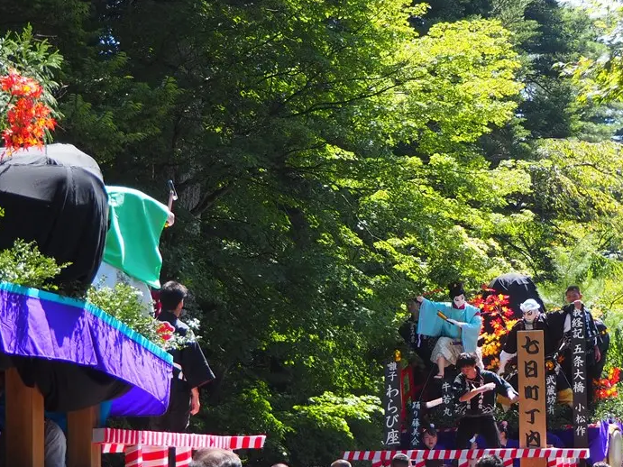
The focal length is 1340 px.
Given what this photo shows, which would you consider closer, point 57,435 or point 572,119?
point 57,435

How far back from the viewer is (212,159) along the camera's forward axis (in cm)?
2096

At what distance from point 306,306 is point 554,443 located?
5.22 m

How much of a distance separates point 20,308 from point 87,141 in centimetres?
917

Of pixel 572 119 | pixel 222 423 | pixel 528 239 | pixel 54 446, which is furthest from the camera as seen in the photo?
pixel 572 119

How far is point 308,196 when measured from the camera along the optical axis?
899 inches

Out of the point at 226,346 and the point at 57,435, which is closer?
the point at 57,435

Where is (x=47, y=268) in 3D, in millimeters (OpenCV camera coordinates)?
(-1793, 236, 9119)

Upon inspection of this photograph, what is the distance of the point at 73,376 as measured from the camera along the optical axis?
1004cm

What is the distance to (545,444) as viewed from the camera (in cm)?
2028

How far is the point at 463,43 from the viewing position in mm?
24394

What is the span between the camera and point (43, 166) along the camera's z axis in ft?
32.7

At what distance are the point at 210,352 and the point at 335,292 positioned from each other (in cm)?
247

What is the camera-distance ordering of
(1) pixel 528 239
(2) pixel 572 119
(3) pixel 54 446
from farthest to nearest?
(2) pixel 572 119 > (1) pixel 528 239 > (3) pixel 54 446

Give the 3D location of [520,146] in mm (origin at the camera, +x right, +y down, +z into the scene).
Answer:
(5967, -2482, 38137)

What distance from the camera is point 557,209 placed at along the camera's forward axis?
37785 mm

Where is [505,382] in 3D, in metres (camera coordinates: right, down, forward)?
(3.23, 2.48, 22.28)

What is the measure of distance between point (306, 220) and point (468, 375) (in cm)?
456

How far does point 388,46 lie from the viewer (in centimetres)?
2344

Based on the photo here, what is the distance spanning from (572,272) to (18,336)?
34.7 meters

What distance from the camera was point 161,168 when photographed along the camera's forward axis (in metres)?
21.3

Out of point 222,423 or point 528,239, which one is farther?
point 528,239

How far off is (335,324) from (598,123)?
30756 mm
